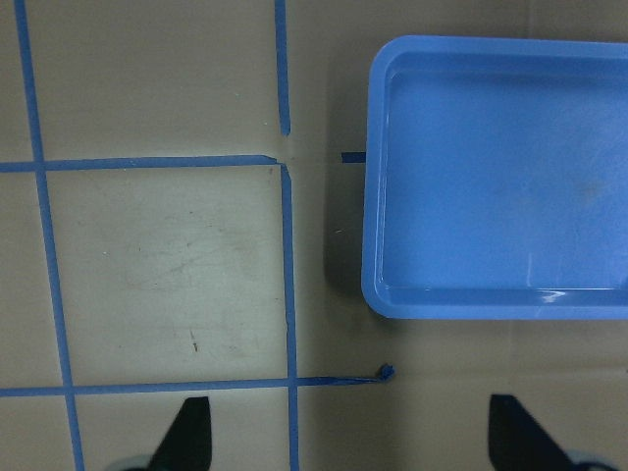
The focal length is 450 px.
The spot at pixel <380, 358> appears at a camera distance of 50 cm.
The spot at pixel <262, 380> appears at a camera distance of 49 cm.
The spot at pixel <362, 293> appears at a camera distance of 48 cm.
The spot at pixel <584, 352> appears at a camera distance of 50 cm.
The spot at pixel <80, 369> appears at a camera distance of 49 cm.
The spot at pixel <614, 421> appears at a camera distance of 52 cm.
